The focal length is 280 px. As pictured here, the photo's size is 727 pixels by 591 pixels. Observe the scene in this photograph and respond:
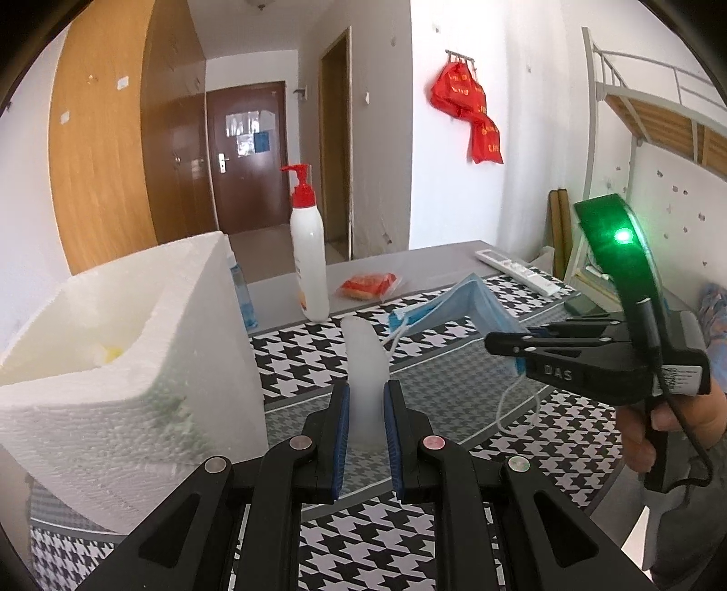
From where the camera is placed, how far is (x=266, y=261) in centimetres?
249.8

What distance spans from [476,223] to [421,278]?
4.464ft

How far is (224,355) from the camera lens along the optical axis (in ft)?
0.487

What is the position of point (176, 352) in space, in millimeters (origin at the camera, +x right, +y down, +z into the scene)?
(-65, 12, 80)

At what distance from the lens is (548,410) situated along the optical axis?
230mm

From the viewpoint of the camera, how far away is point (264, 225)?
3503mm

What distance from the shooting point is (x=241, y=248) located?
2.865 meters

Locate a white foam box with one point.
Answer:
(122, 358)

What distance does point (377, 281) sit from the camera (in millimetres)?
409

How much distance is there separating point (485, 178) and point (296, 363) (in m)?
1.648

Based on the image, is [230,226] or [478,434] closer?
[478,434]

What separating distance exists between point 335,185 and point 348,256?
87.5 centimetres

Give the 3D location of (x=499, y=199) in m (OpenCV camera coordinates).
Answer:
(0.870, -0.761, 1.559)

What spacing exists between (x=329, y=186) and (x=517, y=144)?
5.917 ft

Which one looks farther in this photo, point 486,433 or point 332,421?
point 486,433

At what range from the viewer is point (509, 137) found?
1.331 m

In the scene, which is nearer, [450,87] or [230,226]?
[450,87]

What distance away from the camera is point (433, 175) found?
130.4cm
